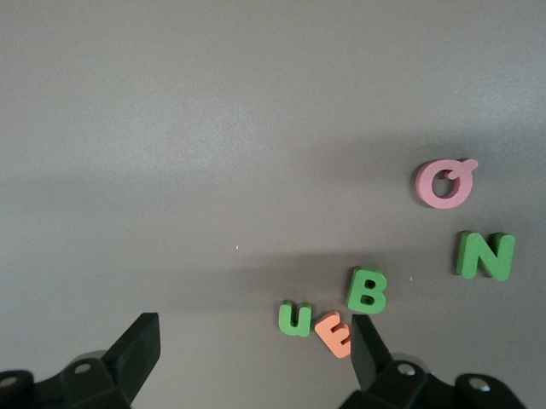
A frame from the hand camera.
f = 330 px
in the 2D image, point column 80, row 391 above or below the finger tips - Below
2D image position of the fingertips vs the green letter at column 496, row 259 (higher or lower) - Lower
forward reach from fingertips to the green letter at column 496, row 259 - 5.3 cm
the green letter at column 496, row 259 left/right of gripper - Right
